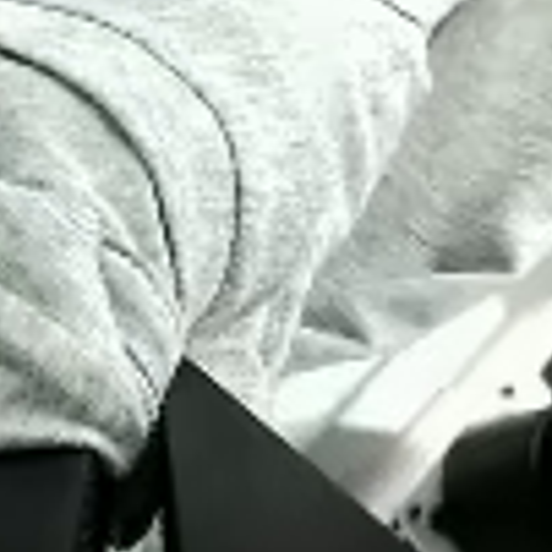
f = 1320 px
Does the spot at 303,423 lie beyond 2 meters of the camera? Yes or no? no
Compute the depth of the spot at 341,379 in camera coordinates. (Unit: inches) 32.0
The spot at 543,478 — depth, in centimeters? 74.2
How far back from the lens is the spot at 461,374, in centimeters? 89.0
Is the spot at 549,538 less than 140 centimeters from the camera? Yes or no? yes
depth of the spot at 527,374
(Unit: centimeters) 89.7
